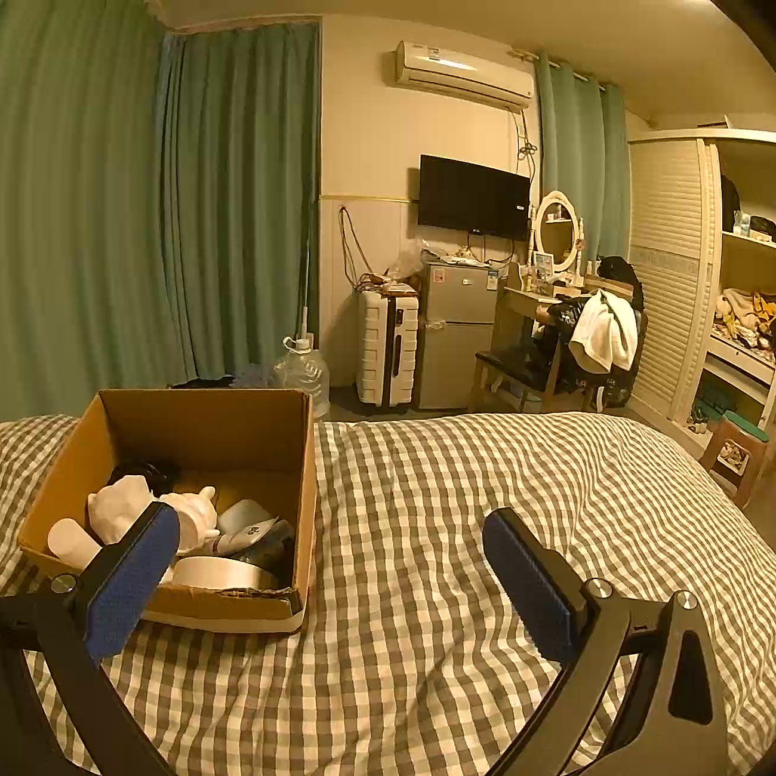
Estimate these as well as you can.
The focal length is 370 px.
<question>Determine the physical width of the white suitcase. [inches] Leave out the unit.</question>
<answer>11.9</answer>
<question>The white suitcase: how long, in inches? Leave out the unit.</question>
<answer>23.6</answer>
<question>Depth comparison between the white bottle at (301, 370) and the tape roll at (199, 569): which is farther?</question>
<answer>white bottle</answer>
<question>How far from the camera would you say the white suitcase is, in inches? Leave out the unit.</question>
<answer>72.8</answer>
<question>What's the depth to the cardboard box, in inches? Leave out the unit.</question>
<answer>14.7</answer>
